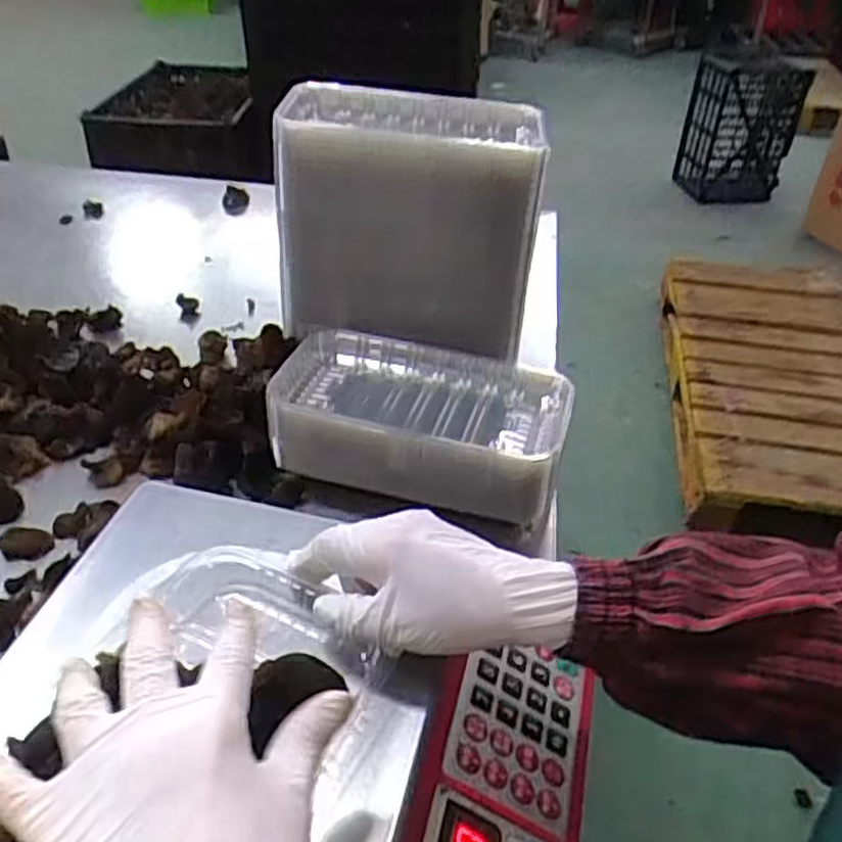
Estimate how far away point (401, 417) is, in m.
0.625
